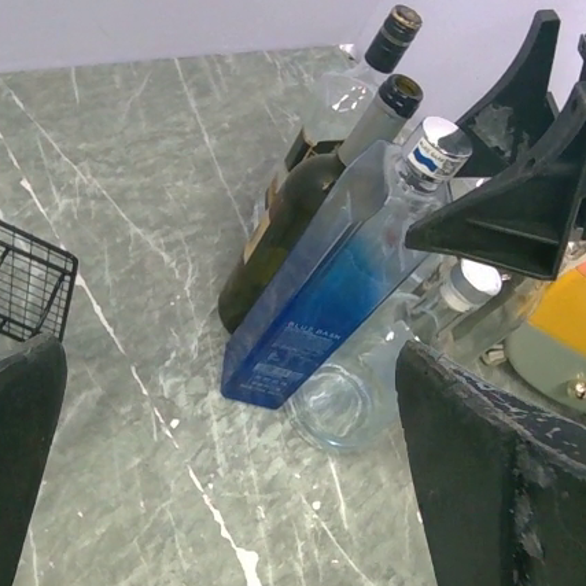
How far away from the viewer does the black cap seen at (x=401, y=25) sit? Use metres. Maybe 0.483 metres.
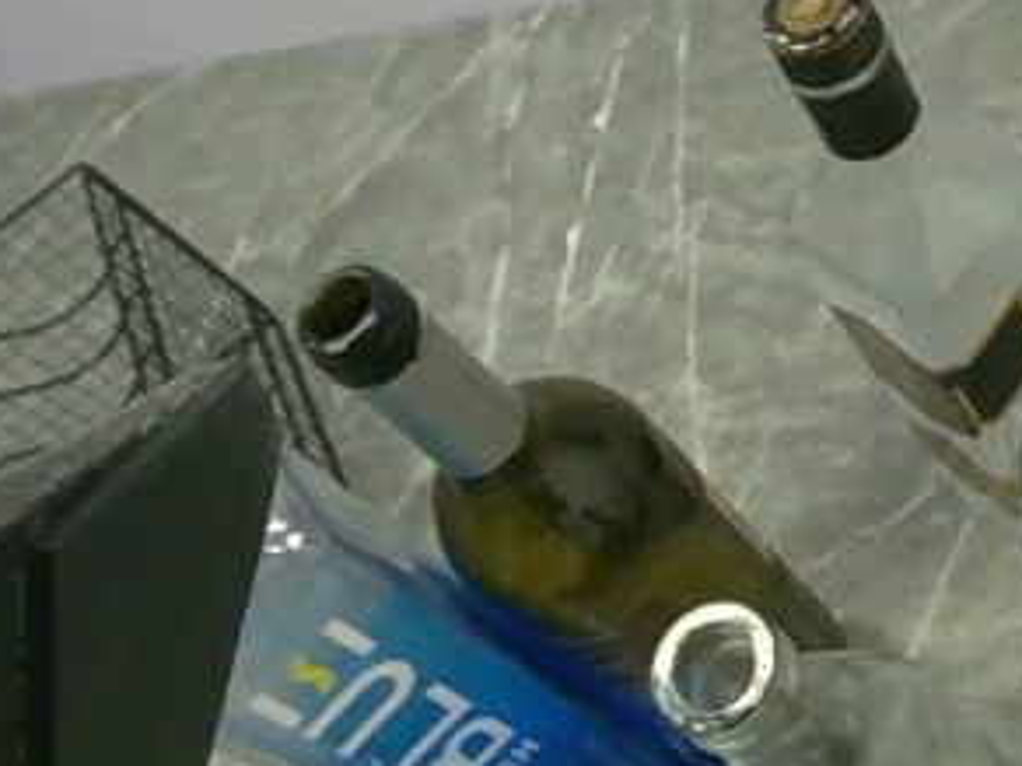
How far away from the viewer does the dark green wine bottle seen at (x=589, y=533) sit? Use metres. Maybe 0.430 metres.
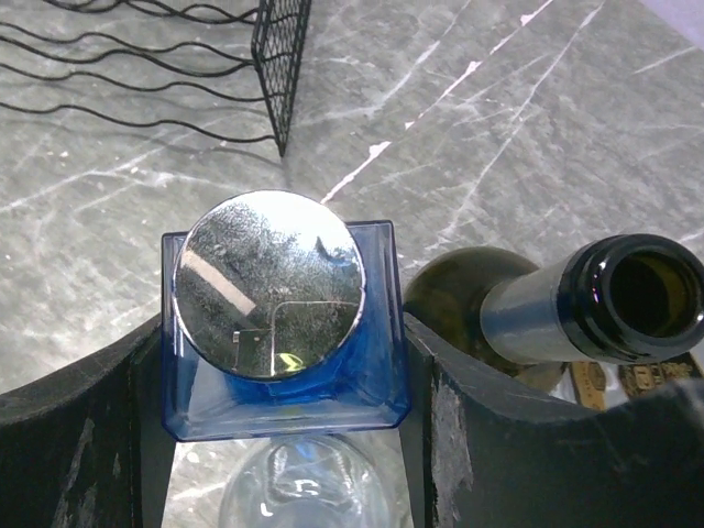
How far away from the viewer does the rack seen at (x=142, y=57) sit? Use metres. Maybe 0.445 metres.
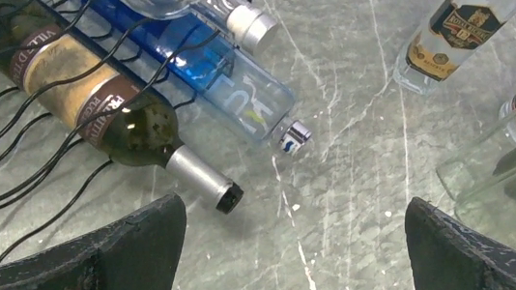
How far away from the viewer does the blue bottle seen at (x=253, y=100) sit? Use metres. Maybe 0.406 metres.
